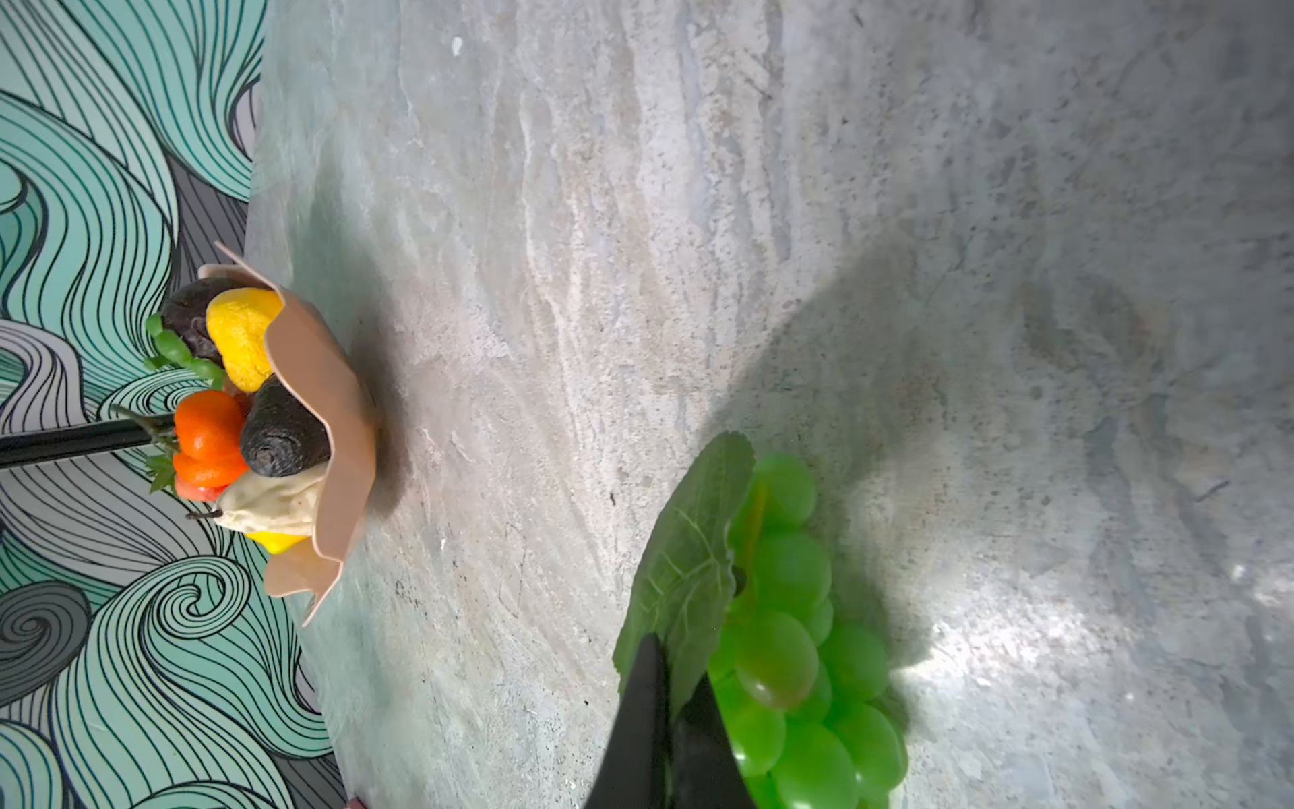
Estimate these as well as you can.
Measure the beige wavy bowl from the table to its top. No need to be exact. Approx. 6 cm
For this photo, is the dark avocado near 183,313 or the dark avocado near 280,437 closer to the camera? The dark avocado near 280,437
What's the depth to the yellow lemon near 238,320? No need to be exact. Approx. 27 cm
